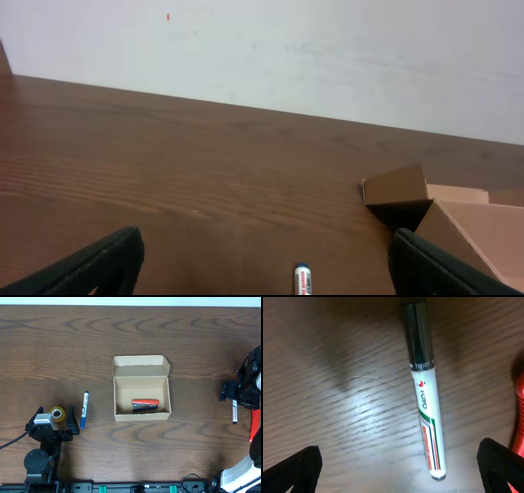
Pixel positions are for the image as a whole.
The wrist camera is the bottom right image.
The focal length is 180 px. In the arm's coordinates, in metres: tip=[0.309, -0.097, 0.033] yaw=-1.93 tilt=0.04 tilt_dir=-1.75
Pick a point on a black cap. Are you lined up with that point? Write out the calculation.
Black cap: at (419, 336)
Where the gripper would land: (391, 415)
Error right in the image: about 0.016 m
Error up in the image: about 0.059 m
Image right, in the arm's axes = (cos(yaw), sin(yaw)) = (cos(-1.93), sin(-1.93)) = (-0.352, -0.936)
Image up, in the arm's axes = (-sin(yaw), cos(yaw)) = (0.936, -0.352)
Move = error right * image right + error up * image up = 0.016 * (-0.352, -0.936) + 0.059 * (0.936, -0.352) = (0.050, -0.036) m
Goal = tip + move = (0.309, -0.097) + (0.050, -0.036) = (0.359, -0.133) m
Distance to move = sqrt(0.050^2 + (-0.036)^2) = 0.062 m
Lined up (within 0.02 m)? 0.062 >= 0.02, so no
